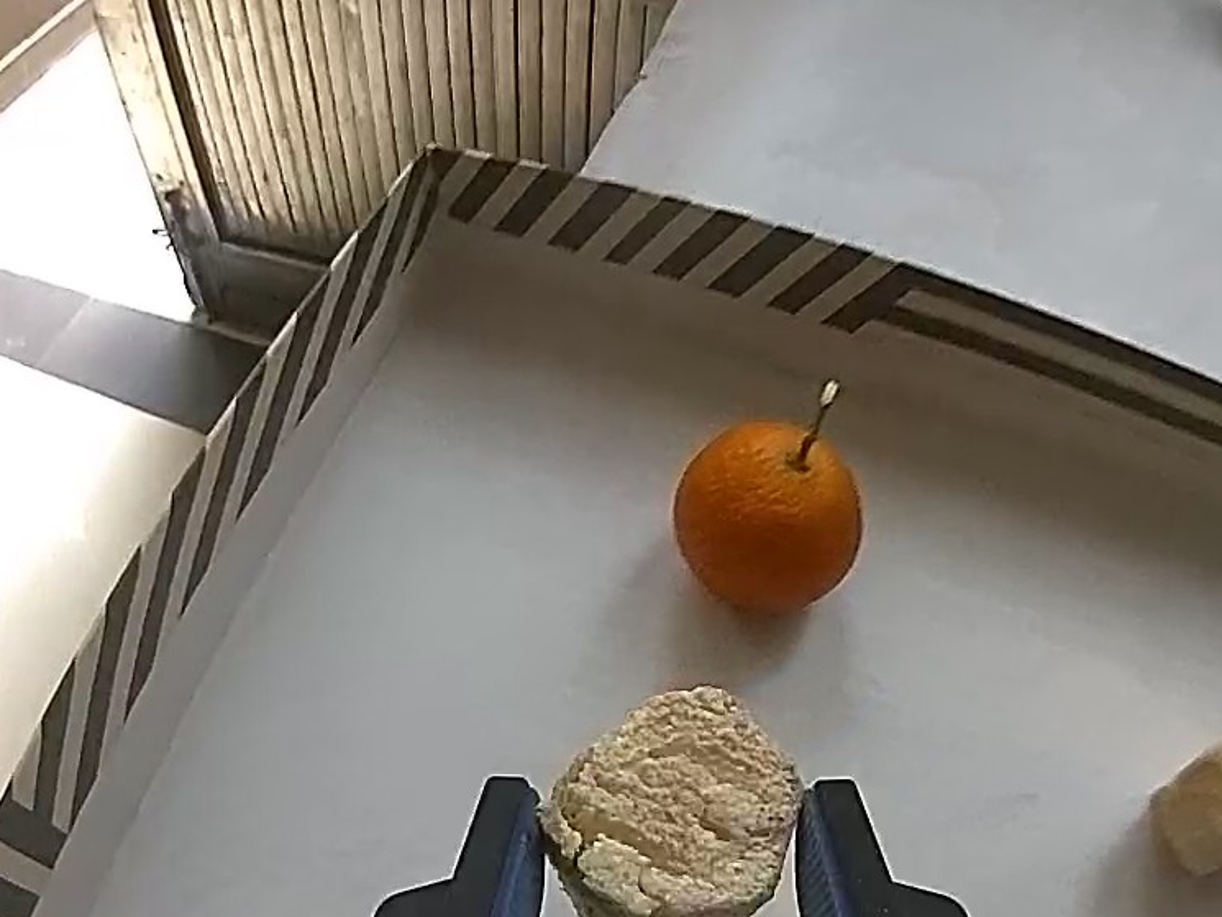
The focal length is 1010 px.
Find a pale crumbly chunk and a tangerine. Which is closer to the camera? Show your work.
Pale crumbly chunk: pixel (673, 816), depth ≈ 11.4 cm
Tangerine: pixel (763, 519), depth ≈ 15.9 cm
Comparison: 11.4 < 15.9
Closer to the camera: pale crumbly chunk
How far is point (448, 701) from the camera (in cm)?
16.7
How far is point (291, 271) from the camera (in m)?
1.106
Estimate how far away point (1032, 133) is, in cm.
26.4
